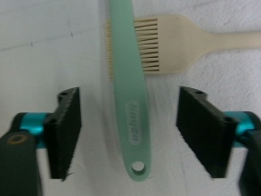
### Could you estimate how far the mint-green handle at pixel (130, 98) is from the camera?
Approx. 10.6 cm

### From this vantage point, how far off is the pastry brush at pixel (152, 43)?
Approx. 10.6 cm

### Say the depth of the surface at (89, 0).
Approx. 10.5 cm

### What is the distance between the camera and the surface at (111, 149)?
Approx. 11.7 cm

